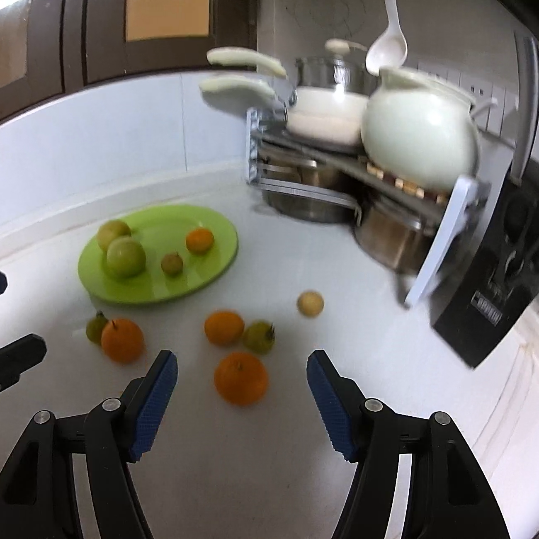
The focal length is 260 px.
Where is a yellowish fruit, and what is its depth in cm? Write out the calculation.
Location: (311, 302)
Opposite edges: (297, 304), (324, 304)
Apparent size = 324 - 297 = 27 px
True size: about 2.8 cm
Distance = focal length * true size / apparent size = 260 * 2.8 / 27 = 27.0 cm
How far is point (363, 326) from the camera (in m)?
0.252
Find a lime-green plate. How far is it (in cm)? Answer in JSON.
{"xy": [161, 229], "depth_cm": 37.9}
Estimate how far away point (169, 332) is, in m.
0.244
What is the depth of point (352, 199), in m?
0.341
